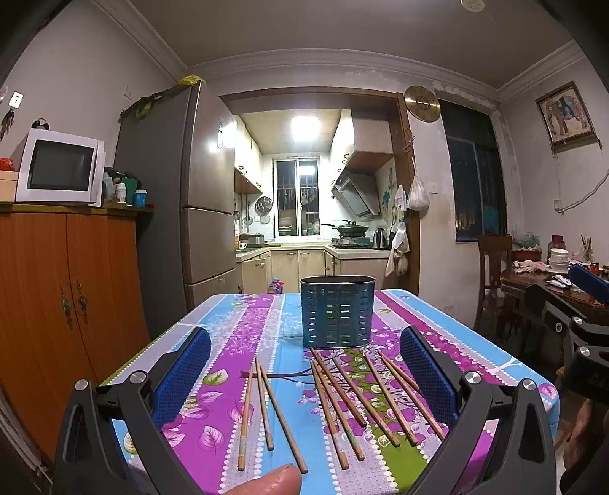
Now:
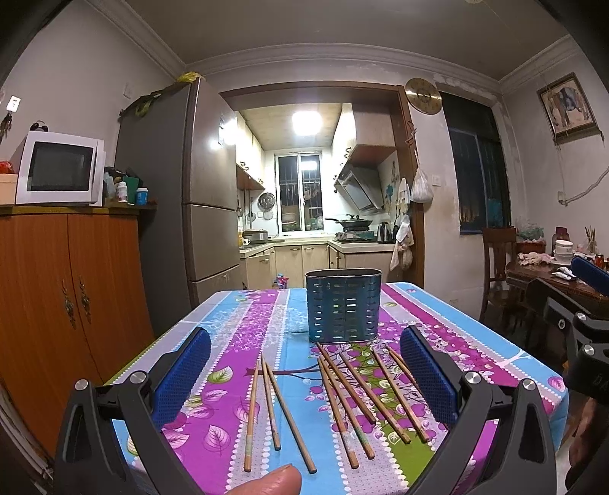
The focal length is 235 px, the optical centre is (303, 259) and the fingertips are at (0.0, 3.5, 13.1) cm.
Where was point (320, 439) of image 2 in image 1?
[312, 441]
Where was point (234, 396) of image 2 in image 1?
[229, 398]
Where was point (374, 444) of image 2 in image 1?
[364, 446]
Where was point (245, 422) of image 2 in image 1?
[239, 423]
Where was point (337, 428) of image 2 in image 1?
[328, 431]
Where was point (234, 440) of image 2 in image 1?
[228, 440]
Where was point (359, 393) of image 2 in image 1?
[351, 397]
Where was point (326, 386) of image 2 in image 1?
[319, 390]
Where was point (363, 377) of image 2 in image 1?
[355, 382]
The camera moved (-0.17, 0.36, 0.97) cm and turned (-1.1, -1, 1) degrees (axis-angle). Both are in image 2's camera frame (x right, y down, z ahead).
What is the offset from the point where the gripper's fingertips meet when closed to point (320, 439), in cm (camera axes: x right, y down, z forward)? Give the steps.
Same point in image 1: (312, 441)
Lens distortion: too large to triangulate
Depth ≈ 21.0 cm
Right of the camera ≈ 2.0 cm
Down from the camera ≈ 20.7 cm
From the fingertips = (right, down, depth) − fingertips = (2.0, 20.7, 21.0) − (0.0, 3.5, 13.1) = (2.0, 17.2, 7.9) cm
If I closed now, would that point be between the fingertips? no
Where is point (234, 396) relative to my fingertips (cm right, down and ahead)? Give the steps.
Same point in image 1: (229, 398)
Lens distortion: too large to triangulate
Depth ≈ 29.1 cm
Right of the camera ≈ -10.1 cm
Down from the camera ≈ 20.1 cm
From the fingertips = (right, down, depth) − fingertips = (-10.1, 20.1, 29.1) − (0.0, 3.5, 13.1) = (-10.1, 16.6, 16.0) cm
If I closed now, would that point be between the fingertips? no
